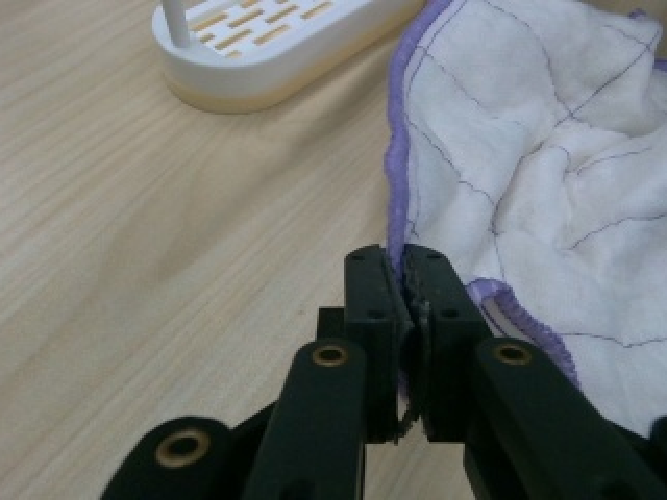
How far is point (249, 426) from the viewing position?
0.214 ft

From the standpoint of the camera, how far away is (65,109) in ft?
0.66

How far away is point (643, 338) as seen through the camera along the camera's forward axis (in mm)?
151

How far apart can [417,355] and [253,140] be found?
0.14 m

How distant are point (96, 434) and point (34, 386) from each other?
25 millimetres

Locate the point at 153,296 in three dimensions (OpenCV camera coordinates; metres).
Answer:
(-0.060, 0.016, 0.156)

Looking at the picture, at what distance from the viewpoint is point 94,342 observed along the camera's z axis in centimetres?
14.6

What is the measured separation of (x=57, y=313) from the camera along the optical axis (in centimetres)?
15.1

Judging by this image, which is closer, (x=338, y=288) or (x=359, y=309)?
(x=359, y=309)

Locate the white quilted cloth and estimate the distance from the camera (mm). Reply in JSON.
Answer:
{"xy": [605, 176], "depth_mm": 182}

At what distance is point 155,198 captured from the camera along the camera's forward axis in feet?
0.58

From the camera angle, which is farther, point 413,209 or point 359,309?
point 413,209

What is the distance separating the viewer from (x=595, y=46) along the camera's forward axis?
0.20m

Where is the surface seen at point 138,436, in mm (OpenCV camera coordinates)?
(-55, 53, 132)

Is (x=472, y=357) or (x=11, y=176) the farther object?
(x=11, y=176)

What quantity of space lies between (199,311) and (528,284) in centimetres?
11.5

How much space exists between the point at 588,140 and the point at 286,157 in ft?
0.44

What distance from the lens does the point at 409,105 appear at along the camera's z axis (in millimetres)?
167
